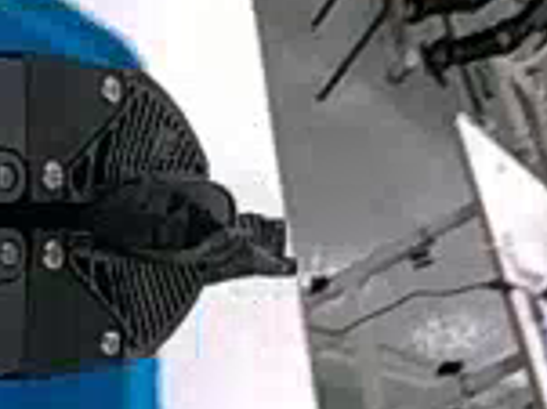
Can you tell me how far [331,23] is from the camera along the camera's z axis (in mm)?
2975

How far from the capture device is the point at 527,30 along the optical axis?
10.816 ft

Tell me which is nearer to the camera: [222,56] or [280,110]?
[222,56]

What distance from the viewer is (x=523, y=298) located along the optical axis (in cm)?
102.3

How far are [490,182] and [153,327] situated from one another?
1076 millimetres

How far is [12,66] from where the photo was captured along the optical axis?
0.150 meters

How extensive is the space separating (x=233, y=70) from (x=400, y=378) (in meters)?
1.737

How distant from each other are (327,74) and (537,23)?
113.4cm

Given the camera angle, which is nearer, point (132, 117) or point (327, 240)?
point (132, 117)

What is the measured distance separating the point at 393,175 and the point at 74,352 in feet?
8.790

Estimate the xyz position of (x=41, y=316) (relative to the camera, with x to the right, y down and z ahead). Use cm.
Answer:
(-4.0, 2.0, 15.1)

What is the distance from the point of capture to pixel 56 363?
0.507 feet

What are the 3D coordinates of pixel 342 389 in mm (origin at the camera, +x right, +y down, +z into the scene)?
(166, 440, 1879)

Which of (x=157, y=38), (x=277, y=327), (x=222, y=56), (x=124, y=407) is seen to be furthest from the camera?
(x=222, y=56)

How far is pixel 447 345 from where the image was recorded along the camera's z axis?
2553 mm

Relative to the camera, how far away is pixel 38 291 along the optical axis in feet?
0.492

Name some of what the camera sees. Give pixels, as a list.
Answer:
- packet [259, 255]

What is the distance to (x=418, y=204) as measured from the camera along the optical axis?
2846mm
